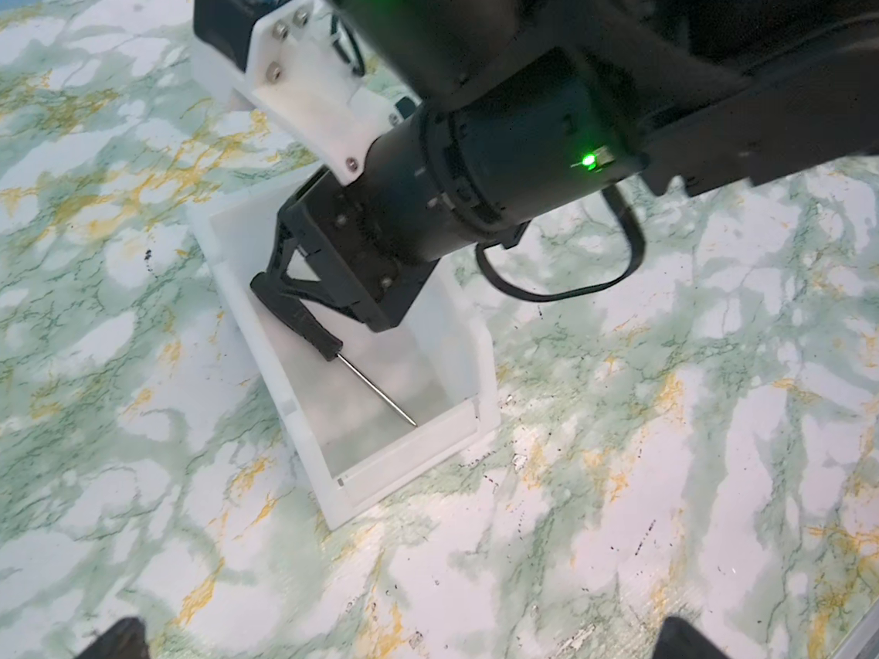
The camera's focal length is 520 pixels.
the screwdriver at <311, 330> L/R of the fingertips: left
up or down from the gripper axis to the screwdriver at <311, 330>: down
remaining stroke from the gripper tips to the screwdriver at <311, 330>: 25 cm
